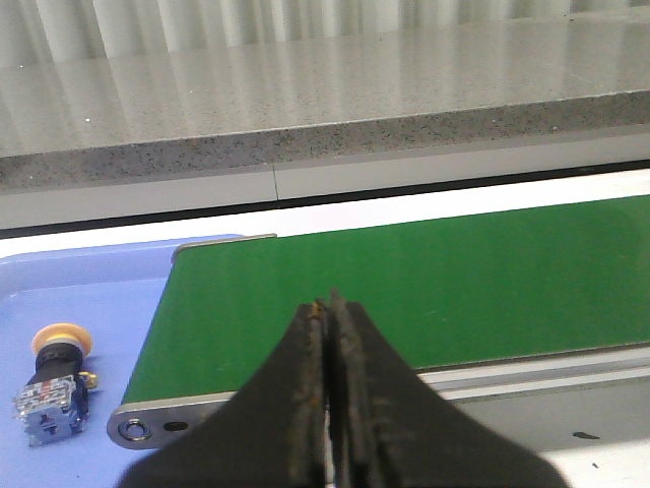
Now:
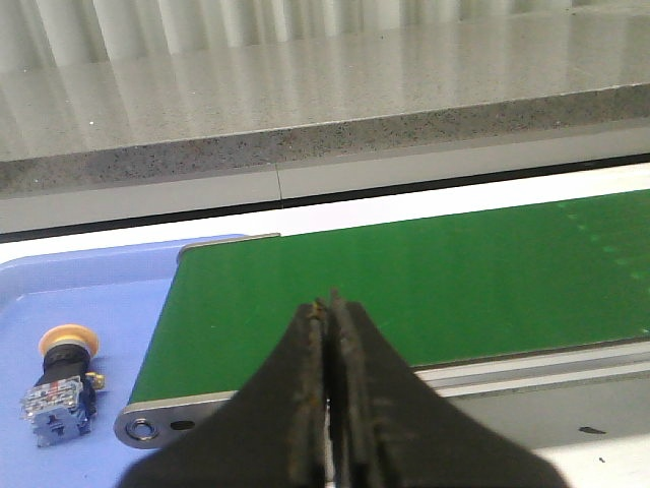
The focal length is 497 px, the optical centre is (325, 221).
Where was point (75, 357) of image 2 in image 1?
[68, 356]
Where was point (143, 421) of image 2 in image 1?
[136, 421]
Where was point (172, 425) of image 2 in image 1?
[165, 426]
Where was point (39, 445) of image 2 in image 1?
[30, 445]
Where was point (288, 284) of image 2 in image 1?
[285, 285]
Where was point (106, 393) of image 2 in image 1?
[99, 393]
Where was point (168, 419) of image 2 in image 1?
[161, 420]
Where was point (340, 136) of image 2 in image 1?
[337, 138]
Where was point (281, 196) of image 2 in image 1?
[278, 197]
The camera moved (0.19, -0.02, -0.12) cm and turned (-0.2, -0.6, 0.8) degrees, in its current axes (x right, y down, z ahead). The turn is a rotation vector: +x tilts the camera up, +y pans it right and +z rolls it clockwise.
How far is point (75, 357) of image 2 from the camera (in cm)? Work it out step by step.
Match in image 1: (68, 356)
Lens distortion: small
Corrected for the turn = (68, 356) rotated by (0.2, 0.6, -0.8) degrees = (77, 357)
Shift in x = 77 − 75 = 2 px, too small to triangulate
Depth ≈ 33.6 cm
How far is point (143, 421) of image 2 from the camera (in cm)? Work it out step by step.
Match in image 1: (136, 421)
Lens distortion: small
Corrected for the turn = (136, 421) rotated by (0.2, 0.6, -0.8) degrees = (145, 421)
Shift in x = 145 − 143 = 2 px, too small to triangulate
Depth ≈ 24.4 cm
